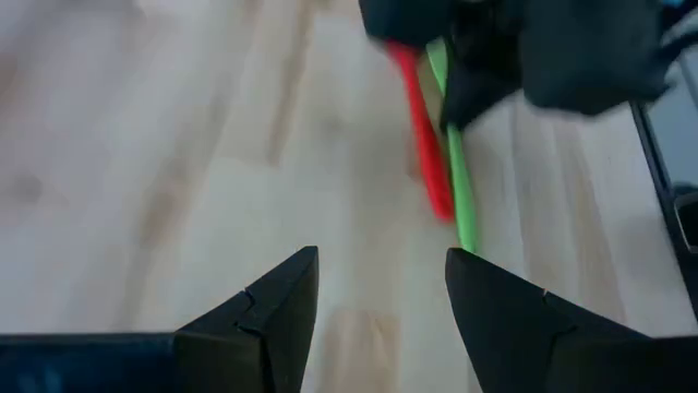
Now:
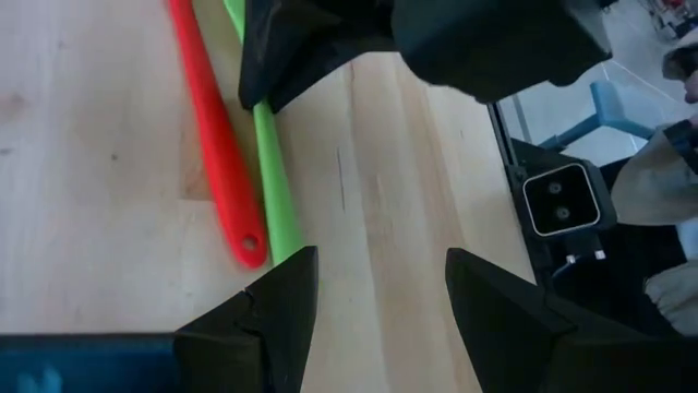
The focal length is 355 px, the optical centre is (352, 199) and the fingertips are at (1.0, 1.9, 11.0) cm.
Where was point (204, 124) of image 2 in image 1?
[418, 135]
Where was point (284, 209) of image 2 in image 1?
[464, 188]
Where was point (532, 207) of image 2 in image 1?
[684, 226]
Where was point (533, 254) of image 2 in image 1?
[686, 270]
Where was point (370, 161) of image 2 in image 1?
[525, 172]
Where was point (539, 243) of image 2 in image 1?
[691, 259]
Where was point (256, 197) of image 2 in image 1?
[448, 180]
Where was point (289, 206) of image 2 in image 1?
[470, 189]
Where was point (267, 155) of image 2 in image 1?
[455, 157]
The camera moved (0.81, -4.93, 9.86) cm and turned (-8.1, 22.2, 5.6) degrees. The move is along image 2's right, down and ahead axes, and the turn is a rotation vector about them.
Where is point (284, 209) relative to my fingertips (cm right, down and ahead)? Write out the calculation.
In image 1: (464, 188)
Lens distortion: small
With the camera's turn undone = (464, 188) rotated by (8.1, -22.2, -5.6) degrees = (319, 134)
Shift in y = 134 - 209 = -75 px
Pixels from centre = 134 - 199 = -65 px
Depth = (focal length * move down - pixels from centre * move ahead) / shift = (355 * (-4.93) - (-65) * 9.86) / (-75) = (-1750.15 - (-640.9)) / (-75) = -1109.25 / (-75) = 14.8 cm
Right of the camera = (x - centre x) * depth / focal length = (284 - 352) * 14.8 / 355 = -2.8 cm
Down from the camera = (y - centre y) * depth / focal length = (209 - 199) * 14.8 / 355 = 0.4 cm
From the fingertips = (right, down, depth) - fingertips = (-2.8, 0.4, 14.8) - (1.0, 1.9, 11.0) = (-3.8, -1.5, 3.8) cm
Between the fingers? no
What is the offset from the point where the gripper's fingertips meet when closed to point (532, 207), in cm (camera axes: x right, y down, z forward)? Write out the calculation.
In image 1: (684, 226)
Lens distortion: small
With the camera's turn undone = (684, 226) rotated by (8.1, -22.2, -5.6) degrees = (487, 155)
Shift in y = 155 - 207 = -52 px
Pixels from centre = 155 - 199 = -44 px
Depth = (focal length * move down - pixels from centre * move ahead) / shift = (355 * (-4.93) - (-44) * 9.86) / (-52) = (-1750.15 - (-433.84)) / (-52) = -1316.31 / (-52) = 25.3 cm
Right of the camera ~ 13.0 cm
Down from the camera ~ 0.6 cm
From the fingertips = (right, down, depth) - fingertips = (13.0, 0.6, 25.3) - (1.0, 1.9, 11.0) = (12.0, -1.3, 14.3) cm
Between the fingers? no
